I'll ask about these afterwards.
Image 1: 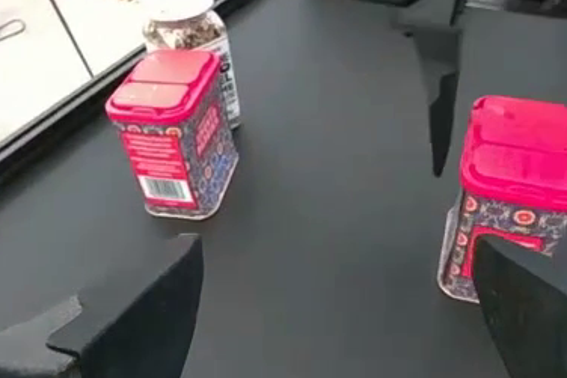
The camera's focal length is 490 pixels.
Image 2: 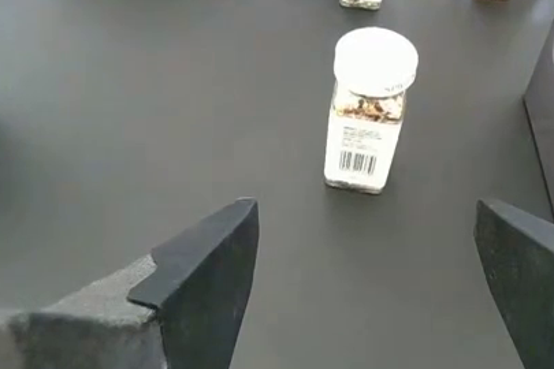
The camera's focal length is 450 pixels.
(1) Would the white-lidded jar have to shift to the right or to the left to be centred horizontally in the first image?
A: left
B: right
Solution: B
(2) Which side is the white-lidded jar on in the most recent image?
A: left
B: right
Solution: B
